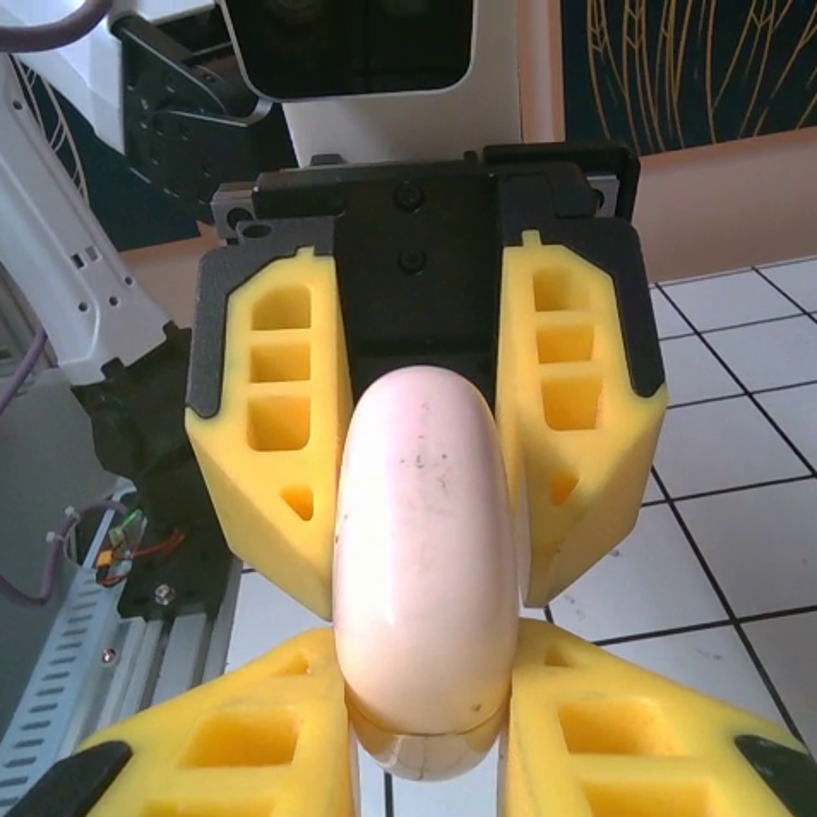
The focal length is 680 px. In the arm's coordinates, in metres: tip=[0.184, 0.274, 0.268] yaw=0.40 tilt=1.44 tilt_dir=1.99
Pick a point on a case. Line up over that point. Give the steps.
Case: at (429, 531)
Spot straight below the gripper: (425, 667)
Gap right in the image ≈ 0.003 m
Gap up in the image ≈ -0.002 m
Image right, in the arm's axes = (cos(yaw), sin(yaw)) = (cos(0.40), sin(0.40)) = (0.921, 0.389)
Image up, in the arm's axes = (-sin(yaw), cos(yaw)) = (-0.389, 0.921)
Move = gap right * image right + gap up * image up = 0.003 * (0.921, 0.389) + (-0.002) * (-0.389, 0.921) = (0.004, -0.001) m
Goal = tip + move = (0.184, 0.274) + (0.004, -0.001) = (0.188, 0.273) m
Distance to move = sqrt(0.004^2 + (-0.001)^2) = 0.004 m
Already lined up (within 0.02 m)? 0.004 < 0.02, so yes
